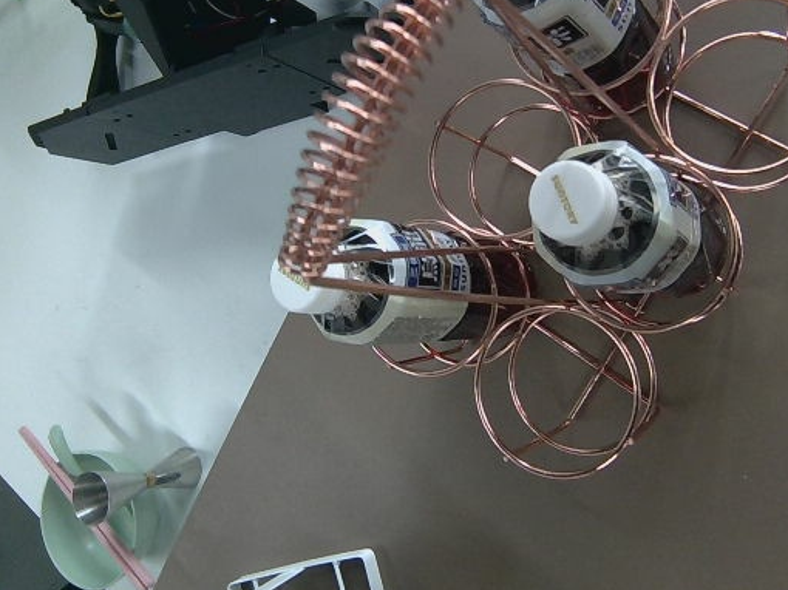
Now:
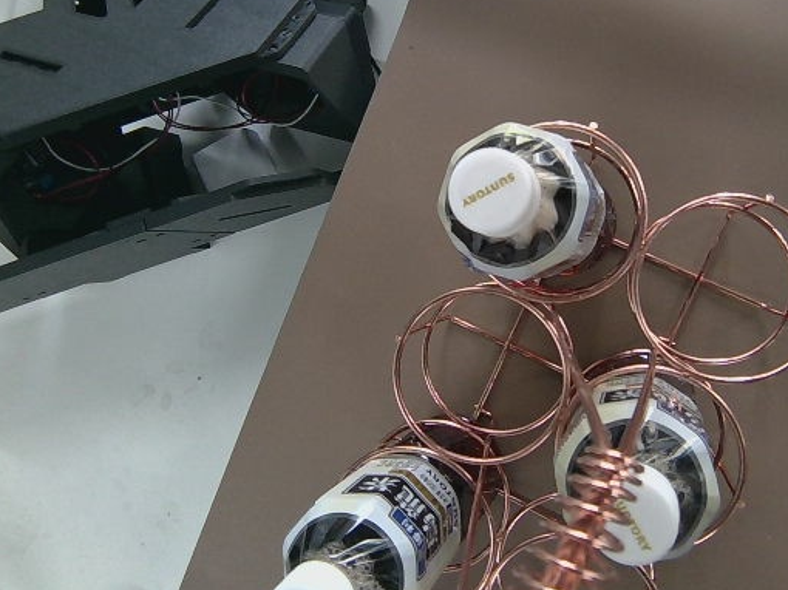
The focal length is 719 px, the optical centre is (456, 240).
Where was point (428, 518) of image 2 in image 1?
[430, 257]
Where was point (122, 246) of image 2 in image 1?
[246, 73]
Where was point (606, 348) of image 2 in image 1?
hidden
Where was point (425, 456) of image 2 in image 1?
[446, 228]
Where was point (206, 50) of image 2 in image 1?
out of view
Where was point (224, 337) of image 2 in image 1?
hidden
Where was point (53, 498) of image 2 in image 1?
[178, 317]
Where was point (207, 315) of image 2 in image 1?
hidden
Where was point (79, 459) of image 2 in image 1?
[202, 286]
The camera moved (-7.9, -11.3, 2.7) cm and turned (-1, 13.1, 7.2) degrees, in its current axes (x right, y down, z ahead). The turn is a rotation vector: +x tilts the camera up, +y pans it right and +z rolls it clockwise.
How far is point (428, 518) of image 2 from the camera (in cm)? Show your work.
Match in image 1: (430, 257)
Lens distortion: small
Corrected for the turn = (430, 257) rotated by (1, -13.1, -7.2) degrees = (263, 259)
Shift in y = 259 − 518 = -259 px
Pixels from centre = 259 − 240 = 19 px
Depth = (focal length × move down − pixels from centre × move ahead) / shift = (719 × (-11.3) − 19 × 2.7) / (-259) = (-8124.7 − 51.3) / (-259) = -8176 / (-259) = 31.6 cm
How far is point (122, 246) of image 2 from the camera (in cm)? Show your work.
Match in image 1: (246, 73)
Lens distortion: small
Corrected for the turn = (246, 73) rotated by (1, -13.1, -7.2) degrees = (27, 83)
Shift in y = 83 − 246 = -163 px
Pixels from centre = 83 − 240 = -157 px
Depth = (focal length × move down − pixels from centre × move ahead) / shift = (719 × (-11.3) − (-157) × 2.7) / (-163) = (-8124.7 − (-423.9)) / (-163) = -7700.8 / (-163) = 47.2 cm
